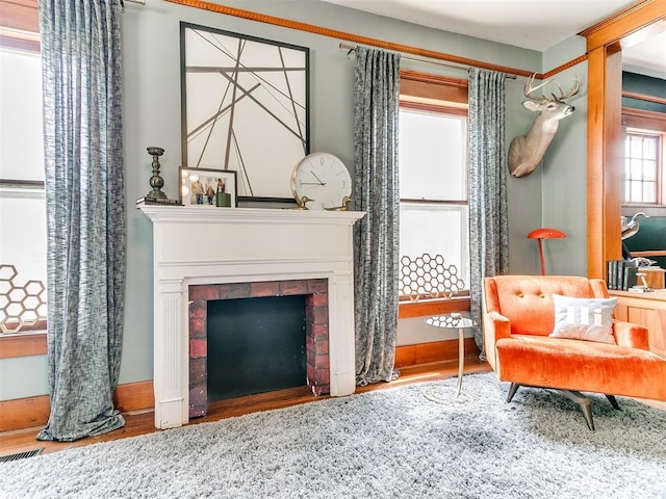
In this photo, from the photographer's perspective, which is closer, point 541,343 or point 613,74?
point 541,343

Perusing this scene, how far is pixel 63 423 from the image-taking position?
2186 millimetres

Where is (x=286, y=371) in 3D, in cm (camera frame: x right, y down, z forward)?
(-36, 94, 287)

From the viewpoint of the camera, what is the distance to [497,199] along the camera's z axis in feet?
11.6

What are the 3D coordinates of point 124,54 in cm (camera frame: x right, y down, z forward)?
(-137, -128, 245)

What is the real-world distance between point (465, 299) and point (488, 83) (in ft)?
6.70

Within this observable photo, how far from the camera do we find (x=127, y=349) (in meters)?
2.47

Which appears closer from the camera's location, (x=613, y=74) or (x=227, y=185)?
(x=227, y=185)

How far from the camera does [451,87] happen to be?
3.49 m

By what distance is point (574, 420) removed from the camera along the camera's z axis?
2285 mm

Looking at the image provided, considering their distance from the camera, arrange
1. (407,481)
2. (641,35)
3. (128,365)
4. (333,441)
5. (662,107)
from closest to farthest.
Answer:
(407,481), (333,441), (128,365), (641,35), (662,107)

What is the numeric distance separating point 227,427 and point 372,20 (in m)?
3.27

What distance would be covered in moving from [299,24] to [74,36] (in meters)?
1.51

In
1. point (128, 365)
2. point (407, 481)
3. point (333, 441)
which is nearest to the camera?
point (407, 481)

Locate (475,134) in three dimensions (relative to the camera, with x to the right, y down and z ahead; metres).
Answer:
(1.32, -1.07, 3.47)

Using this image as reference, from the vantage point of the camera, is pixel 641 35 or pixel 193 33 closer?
pixel 193 33

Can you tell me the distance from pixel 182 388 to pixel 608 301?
2861 millimetres

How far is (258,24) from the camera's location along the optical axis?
2770mm

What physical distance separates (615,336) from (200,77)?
3298 mm

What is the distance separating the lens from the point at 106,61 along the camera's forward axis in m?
2.33

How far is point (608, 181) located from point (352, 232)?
236cm

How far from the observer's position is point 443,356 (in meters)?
3.49

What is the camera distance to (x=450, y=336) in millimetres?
3535
